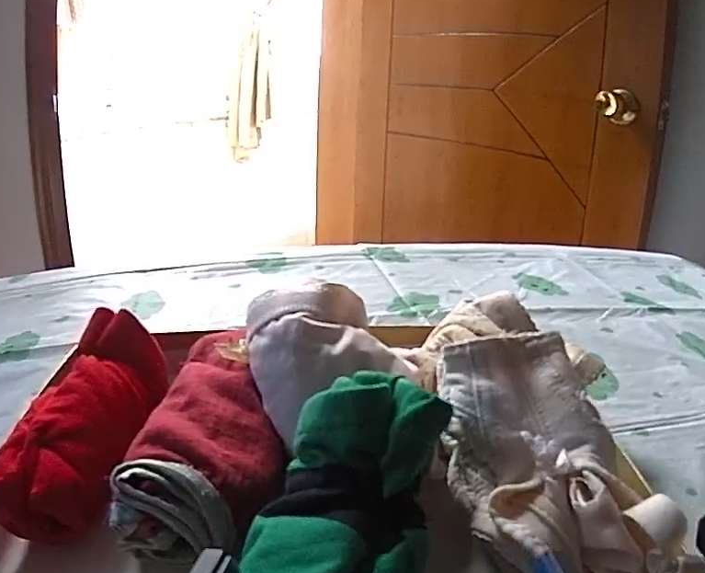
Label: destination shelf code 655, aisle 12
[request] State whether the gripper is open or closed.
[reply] I can't tell whether the gripper is open or closed, because its jaws aren't clearly visible in this view.
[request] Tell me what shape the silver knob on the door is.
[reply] The door's knob is round, but it is gold-coloured rather than silver.
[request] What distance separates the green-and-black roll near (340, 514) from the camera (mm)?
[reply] 167mm or so.
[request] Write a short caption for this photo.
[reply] Rolled and folded fabric items sit together on a table with a patterned cover, in front of an open doorway.
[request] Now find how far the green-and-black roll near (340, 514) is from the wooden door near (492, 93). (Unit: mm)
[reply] My estimate is 1063mm.
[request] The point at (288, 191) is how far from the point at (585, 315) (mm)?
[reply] My estimate is 2611mm.
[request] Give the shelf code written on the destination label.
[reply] The shelf code on the label is 655.
